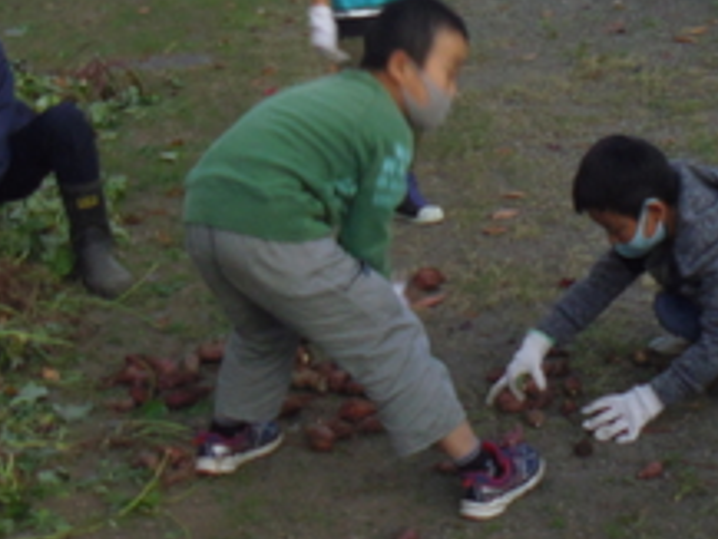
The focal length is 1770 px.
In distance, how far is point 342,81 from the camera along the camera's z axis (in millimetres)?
3855

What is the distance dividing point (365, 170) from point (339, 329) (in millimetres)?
347

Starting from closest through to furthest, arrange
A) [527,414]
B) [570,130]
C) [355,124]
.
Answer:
[355,124] < [527,414] < [570,130]

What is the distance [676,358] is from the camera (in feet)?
15.1

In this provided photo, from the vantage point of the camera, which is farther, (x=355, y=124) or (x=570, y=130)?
(x=570, y=130)

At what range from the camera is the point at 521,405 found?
456cm

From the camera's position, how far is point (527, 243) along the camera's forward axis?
5.94m

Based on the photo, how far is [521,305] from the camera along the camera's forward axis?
211 inches

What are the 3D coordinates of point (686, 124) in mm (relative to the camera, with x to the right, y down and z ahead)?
(1406, -624, 7506)

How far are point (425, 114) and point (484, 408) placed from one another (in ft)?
3.65

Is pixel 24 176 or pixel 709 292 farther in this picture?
pixel 24 176

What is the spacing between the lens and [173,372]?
4.86 metres

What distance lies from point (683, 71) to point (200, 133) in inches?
98.4

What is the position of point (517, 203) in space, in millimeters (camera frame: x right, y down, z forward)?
(581, -242, 6433)

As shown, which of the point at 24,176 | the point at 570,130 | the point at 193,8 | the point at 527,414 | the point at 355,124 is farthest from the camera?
the point at 193,8

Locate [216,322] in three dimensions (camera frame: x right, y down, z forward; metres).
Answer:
(-0.43, 0.16, 5.39)

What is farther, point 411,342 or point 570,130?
point 570,130

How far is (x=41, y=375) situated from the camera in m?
4.97

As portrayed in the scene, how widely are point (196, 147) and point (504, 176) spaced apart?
4.76 feet

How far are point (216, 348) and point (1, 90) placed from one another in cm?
107

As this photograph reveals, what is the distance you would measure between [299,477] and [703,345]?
1041 millimetres

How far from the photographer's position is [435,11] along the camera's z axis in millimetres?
3773

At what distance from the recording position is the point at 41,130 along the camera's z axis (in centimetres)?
562
